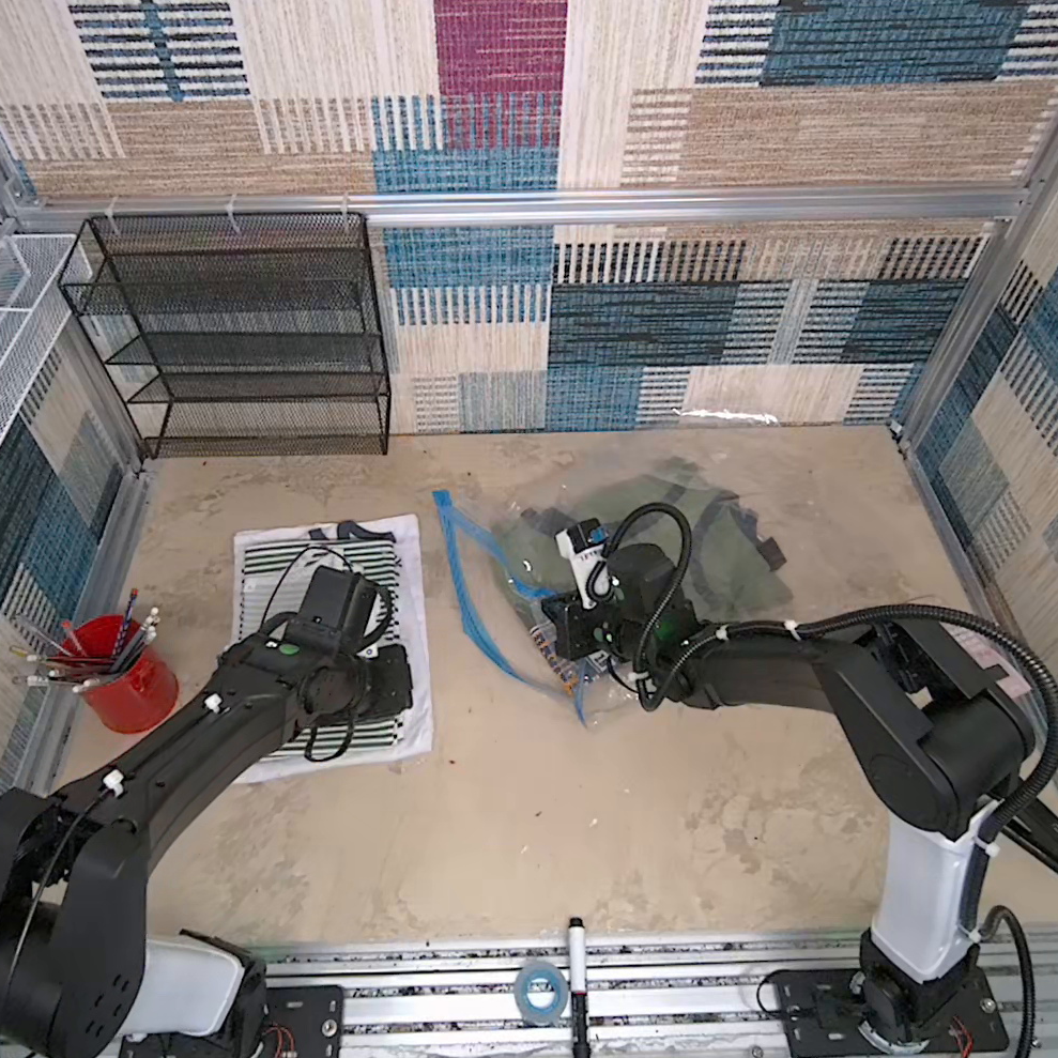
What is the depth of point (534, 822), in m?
0.875
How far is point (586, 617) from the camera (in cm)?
87.7
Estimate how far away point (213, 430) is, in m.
1.247
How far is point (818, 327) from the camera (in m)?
1.133
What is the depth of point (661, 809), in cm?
87.6
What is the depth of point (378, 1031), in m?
0.762
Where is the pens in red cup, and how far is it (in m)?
(78, 668), 0.885 m
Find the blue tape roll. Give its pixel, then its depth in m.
(536, 1016), 0.756 m
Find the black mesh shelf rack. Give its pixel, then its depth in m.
(215, 334), 1.122 m
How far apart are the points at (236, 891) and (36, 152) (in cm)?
83.5
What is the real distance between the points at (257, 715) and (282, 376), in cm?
70.3
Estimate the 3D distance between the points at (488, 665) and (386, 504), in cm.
30.7
